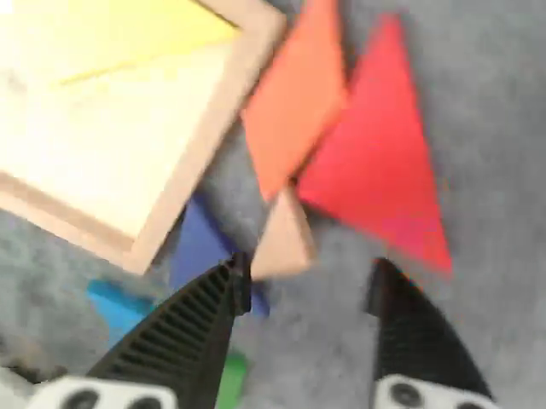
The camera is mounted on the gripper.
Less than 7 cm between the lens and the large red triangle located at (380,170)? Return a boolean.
false
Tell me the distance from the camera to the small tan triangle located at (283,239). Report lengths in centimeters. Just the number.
15.5
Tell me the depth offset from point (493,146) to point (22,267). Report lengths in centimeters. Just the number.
4.5
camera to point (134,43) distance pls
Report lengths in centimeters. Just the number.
12.7
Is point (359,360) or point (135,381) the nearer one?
point (135,381)
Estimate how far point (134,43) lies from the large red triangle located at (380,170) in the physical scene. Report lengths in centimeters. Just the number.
9.5
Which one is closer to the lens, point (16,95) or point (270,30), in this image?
point (270,30)
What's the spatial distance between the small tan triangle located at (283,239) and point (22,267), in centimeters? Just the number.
13.0
